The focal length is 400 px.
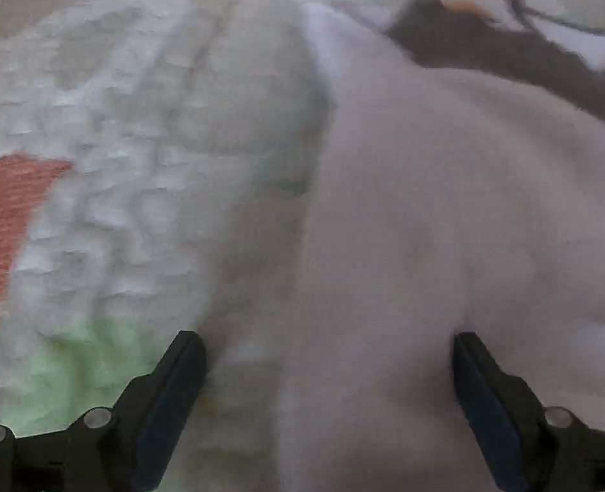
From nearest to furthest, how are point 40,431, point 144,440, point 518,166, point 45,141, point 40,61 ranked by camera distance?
point 144,440, point 40,431, point 518,166, point 45,141, point 40,61

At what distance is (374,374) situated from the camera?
108 millimetres

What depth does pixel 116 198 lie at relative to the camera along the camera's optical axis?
0.144 meters

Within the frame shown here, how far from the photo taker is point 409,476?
9.7 centimetres

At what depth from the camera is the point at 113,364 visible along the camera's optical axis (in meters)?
0.117

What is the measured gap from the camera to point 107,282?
5.08 inches

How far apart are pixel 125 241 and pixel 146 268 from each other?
15 mm

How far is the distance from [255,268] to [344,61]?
0.320ft

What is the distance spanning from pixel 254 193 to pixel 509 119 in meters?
0.108

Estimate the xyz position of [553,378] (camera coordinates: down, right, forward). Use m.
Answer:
(0.045, 0.082, 0.105)

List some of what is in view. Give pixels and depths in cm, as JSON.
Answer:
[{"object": "pale garment", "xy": [492, 212], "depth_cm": 12.5}]

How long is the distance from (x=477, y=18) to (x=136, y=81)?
0.209m

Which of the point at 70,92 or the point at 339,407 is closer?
the point at 339,407

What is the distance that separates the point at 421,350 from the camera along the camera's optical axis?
0.361 ft

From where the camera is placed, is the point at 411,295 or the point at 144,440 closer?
the point at 144,440

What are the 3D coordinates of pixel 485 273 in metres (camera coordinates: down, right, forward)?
(0.009, 0.059, 0.118)

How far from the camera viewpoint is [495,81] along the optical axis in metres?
0.149

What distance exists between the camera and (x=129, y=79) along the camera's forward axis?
173 mm
